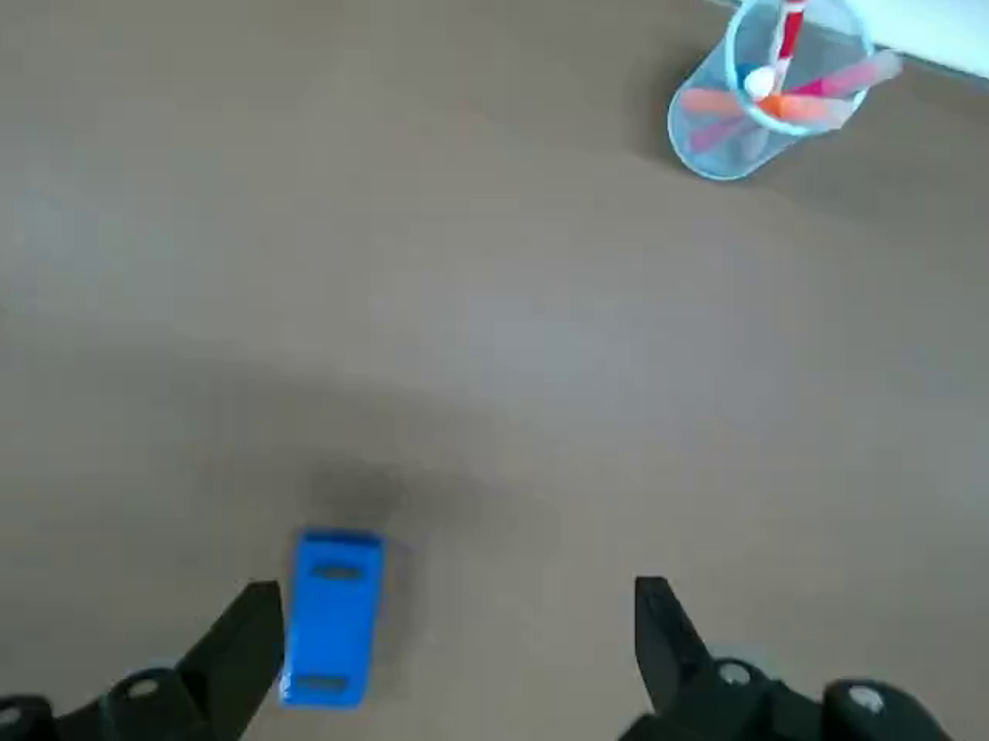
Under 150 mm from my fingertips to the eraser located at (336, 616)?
no

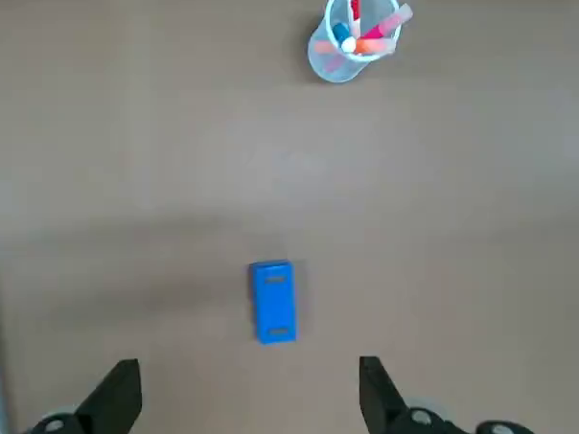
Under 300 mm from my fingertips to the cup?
no

